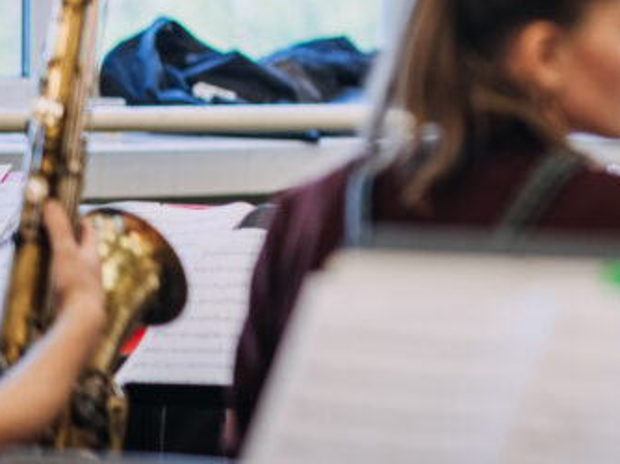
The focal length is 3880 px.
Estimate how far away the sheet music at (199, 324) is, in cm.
455.4
